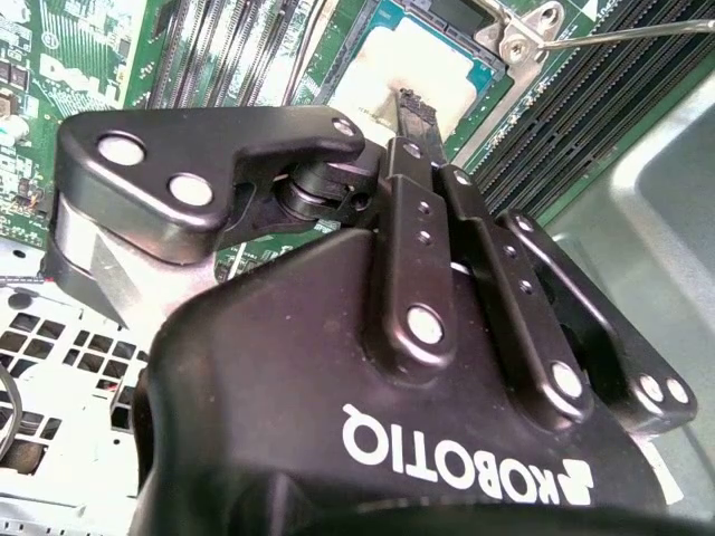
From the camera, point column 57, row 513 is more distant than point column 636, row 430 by 13 cm.
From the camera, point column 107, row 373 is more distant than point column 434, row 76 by 10 cm.
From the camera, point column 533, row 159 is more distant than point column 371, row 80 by 3 cm.
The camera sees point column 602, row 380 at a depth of 9 cm.
